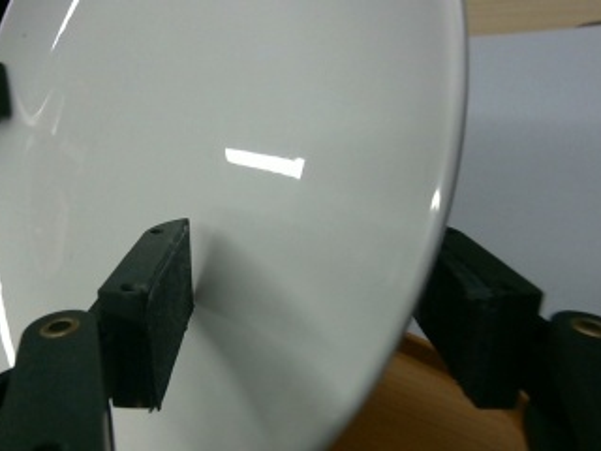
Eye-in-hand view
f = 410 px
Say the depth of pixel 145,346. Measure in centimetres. 6.6cm
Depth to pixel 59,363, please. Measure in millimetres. 54mm
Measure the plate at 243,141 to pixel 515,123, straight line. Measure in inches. 8.1in
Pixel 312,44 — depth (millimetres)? 103mm
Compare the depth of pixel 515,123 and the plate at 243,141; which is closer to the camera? the plate at 243,141
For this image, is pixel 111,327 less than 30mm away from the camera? no
